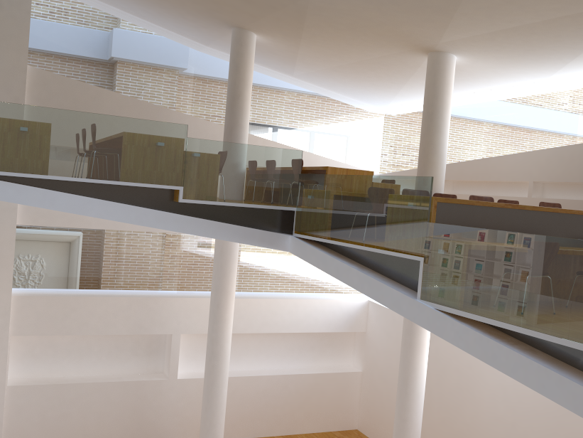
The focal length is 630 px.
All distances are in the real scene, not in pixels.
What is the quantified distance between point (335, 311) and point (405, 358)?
422cm

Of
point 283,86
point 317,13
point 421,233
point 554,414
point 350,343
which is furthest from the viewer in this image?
point 350,343

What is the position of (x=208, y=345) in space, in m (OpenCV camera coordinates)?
(-1.46, 2.21, 10.99)

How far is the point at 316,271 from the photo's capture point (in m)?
14.0

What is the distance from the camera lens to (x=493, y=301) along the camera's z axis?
5.49 m

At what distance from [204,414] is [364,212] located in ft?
18.7

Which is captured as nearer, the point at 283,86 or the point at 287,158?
the point at 287,158

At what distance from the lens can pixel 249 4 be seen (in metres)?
9.42

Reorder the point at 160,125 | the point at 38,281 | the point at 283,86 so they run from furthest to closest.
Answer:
1. the point at 283,86
2. the point at 38,281
3. the point at 160,125

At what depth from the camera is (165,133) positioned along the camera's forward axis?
7.64 meters

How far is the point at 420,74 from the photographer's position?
36.3 feet

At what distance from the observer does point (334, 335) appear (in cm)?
1455

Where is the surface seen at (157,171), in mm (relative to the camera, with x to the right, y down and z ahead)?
(-1639, -576, 7629)

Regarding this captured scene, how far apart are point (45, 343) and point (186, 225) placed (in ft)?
18.7

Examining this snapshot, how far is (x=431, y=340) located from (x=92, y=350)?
21.7ft

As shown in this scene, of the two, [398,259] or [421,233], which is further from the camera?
[398,259]

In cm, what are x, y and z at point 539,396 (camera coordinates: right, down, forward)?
(383, 274, 990)

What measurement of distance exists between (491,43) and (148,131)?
16.0 feet

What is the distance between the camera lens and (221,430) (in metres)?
11.1

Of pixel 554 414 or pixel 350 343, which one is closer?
pixel 554 414

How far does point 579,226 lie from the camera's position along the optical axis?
23.5 ft

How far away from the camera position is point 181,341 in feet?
42.6

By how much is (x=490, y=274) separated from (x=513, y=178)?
561 centimetres
